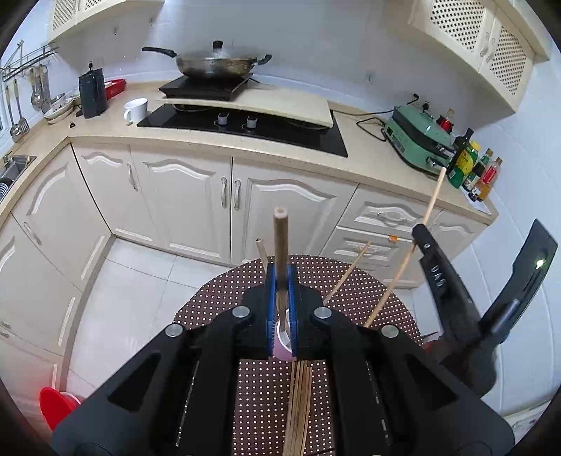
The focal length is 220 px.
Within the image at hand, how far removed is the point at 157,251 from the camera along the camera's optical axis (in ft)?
3.69

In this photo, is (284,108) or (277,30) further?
(277,30)

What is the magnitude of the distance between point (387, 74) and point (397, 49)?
154 millimetres

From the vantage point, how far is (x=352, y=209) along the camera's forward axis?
0.74m

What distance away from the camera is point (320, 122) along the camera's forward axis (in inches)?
25.33

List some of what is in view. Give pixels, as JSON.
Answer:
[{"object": "dark chopstick", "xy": [281, 246]}]

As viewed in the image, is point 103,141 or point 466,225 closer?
point 103,141

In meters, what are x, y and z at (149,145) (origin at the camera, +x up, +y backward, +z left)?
(0.233, -0.587, 0.435)

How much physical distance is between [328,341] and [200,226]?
905 millimetres

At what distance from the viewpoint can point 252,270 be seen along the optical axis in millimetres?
443

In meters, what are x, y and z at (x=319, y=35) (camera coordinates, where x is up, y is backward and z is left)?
(0.830, -0.720, -0.173)

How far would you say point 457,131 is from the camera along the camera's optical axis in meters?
0.89

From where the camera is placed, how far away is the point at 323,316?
72 millimetres

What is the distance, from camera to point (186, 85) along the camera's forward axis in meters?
0.60

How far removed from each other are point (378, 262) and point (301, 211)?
0.53 m

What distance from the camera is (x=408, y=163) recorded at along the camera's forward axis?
74.7 centimetres

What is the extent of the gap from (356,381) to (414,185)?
0.78 m

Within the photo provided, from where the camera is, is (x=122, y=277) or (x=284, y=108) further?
(x=122, y=277)
